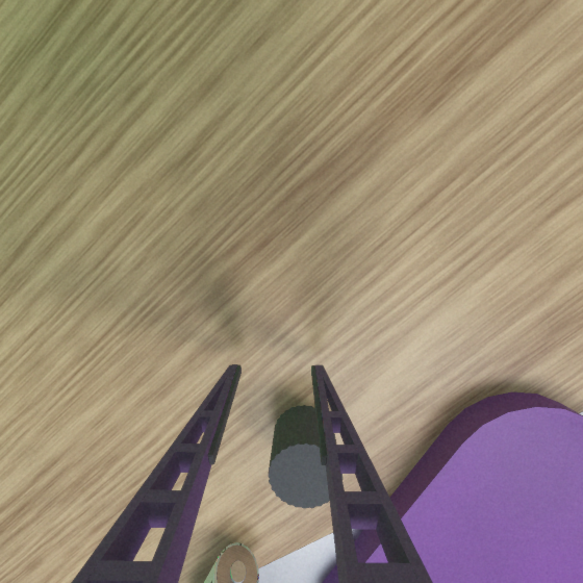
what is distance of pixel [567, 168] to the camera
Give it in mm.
103

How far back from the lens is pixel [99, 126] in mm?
107

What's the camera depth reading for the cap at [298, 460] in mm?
100

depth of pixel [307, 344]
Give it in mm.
119

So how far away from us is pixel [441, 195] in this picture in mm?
106

